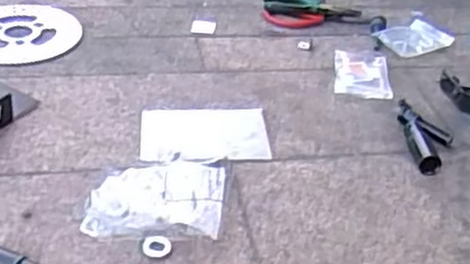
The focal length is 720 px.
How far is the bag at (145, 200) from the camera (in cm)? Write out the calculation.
Endpoints: (89, 197), (223, 201)
Physical size ~ 14.1 cm
Size in pixels = sqrt((223 - 89)**2 + (201 - 197)**2) = 134 px
Depth = focal length * physical size / size in pixels = 720 * 14.1 / 134 = 75.8 cm
